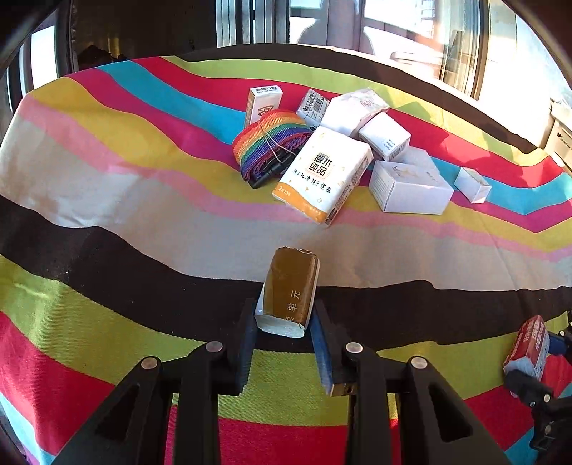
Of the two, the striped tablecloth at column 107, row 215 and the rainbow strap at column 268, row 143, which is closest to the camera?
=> It's the striped tablecloth.
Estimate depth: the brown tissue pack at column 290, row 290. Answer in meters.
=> I'd estimate 0.106 meters.
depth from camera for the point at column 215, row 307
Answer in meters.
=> It's roughly 0.127 meters from the lens.
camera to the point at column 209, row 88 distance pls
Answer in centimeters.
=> Roughly 24.5 centimeters from the viewpoint.
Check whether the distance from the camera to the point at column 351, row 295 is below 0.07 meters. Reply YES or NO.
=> NO
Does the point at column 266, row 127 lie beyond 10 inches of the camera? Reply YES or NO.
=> NO
